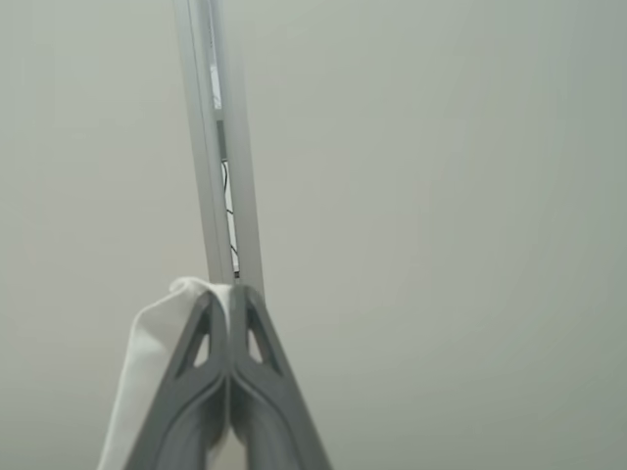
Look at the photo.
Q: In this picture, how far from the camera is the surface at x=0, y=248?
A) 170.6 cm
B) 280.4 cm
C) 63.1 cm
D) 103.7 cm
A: C)
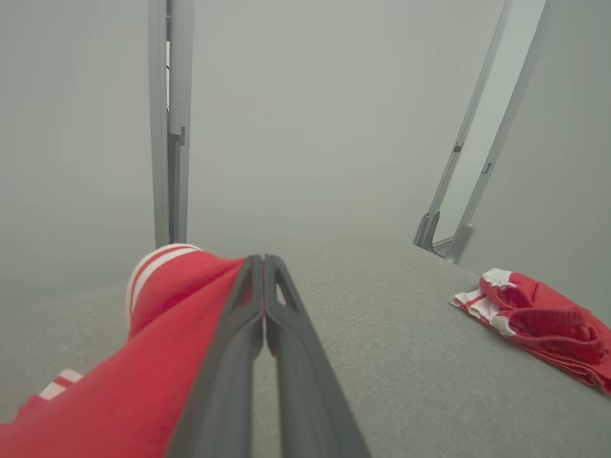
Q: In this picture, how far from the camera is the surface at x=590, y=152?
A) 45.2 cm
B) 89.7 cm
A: B)
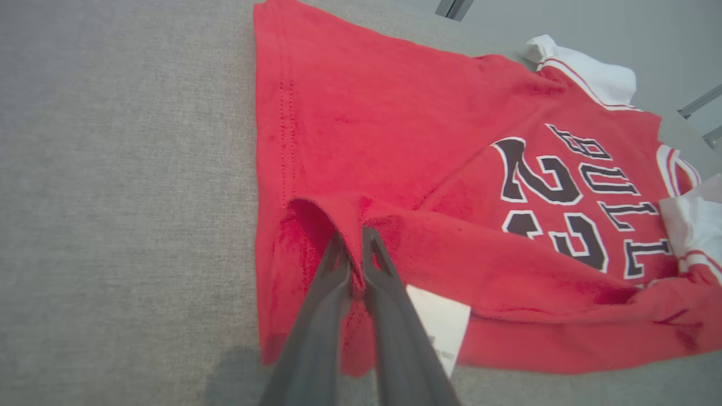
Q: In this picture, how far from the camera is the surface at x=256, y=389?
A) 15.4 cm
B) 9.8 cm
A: B)
